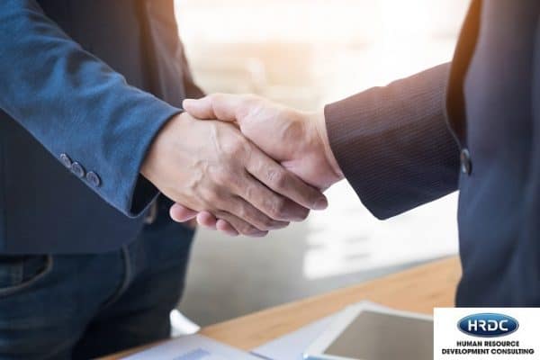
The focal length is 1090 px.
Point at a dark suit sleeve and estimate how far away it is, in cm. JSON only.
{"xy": [397, 143], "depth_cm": 112.4}
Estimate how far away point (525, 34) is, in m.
0.836
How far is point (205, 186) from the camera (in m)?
1.188
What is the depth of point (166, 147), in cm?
115.8
